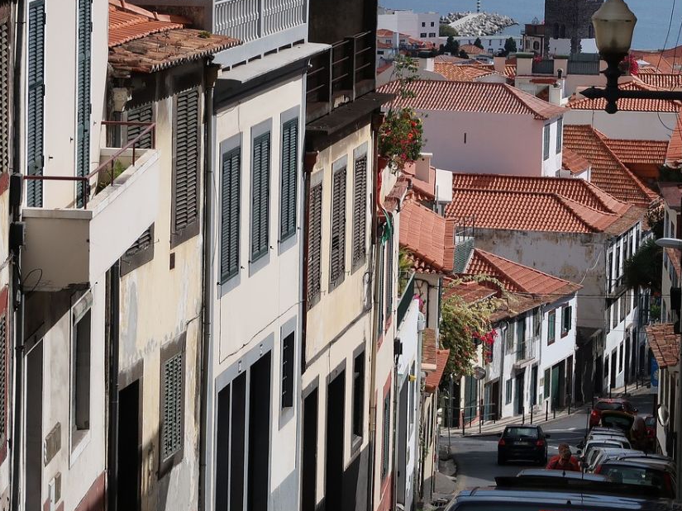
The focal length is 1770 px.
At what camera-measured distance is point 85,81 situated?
16.0 m

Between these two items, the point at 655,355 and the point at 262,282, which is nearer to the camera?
the point at 262,282

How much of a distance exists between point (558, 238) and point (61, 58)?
63.7 meters

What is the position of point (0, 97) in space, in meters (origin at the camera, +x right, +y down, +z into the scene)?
(-2.62, -1.22, 13.57)

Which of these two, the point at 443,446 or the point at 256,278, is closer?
the point at 256,278

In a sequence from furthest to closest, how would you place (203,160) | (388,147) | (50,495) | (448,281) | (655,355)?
(448,281)
(655,355)
(388,147)
(203,160)
(50,495)

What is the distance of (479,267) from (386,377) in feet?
116

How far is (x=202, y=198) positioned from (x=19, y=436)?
18.6ft

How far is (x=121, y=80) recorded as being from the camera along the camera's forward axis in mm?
17010

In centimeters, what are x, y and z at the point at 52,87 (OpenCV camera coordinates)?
(-244, -143, 1494)

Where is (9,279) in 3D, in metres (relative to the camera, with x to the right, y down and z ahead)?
(-2.63, 0.19, 14.00)

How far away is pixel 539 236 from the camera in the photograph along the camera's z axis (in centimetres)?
7771

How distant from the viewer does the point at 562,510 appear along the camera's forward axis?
911cm

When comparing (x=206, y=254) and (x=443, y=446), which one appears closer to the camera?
(x=206, y=254)

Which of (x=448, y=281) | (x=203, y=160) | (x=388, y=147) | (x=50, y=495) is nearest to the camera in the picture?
(x=50, y=495)

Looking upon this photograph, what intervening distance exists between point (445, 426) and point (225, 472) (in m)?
47.6

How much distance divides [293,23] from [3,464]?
10297 mm

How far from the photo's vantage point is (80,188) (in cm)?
1606

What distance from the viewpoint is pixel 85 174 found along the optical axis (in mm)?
16173

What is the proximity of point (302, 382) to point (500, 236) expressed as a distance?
177 feet

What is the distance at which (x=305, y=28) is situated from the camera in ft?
77.8

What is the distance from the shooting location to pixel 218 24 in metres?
19.7

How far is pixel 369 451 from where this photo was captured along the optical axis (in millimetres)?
30148
